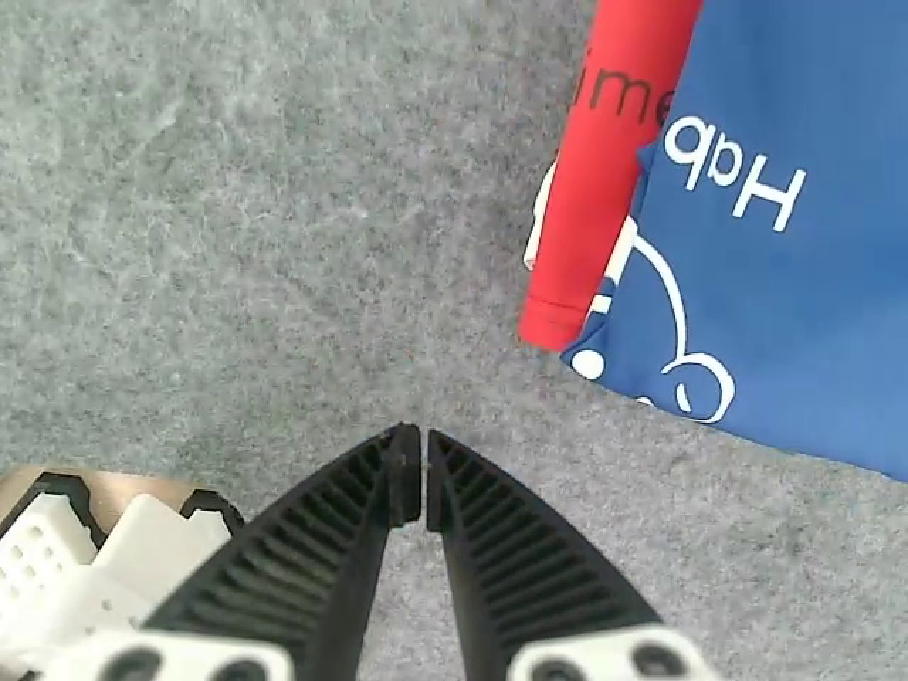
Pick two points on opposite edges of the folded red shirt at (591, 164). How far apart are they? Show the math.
True size ≈ 2.6 cm
Endpoints: (557, 153), (636, 178)
Size in pixels = √((636 - 557)² + (178 - 153)²) = 83 px
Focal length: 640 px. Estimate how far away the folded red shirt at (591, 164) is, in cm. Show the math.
Distance from the camera = focal length × true size / size in pixels = 640 × 2.6 / 83 = 20.0 cm
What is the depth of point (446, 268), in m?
0.239
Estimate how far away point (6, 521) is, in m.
0.241
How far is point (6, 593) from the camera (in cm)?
23.5
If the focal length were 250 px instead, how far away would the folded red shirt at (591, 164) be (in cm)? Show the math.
Distance from the camera = focal length × true size / size in pixels = 250 × 2.6 / 83 = 7.8 cm
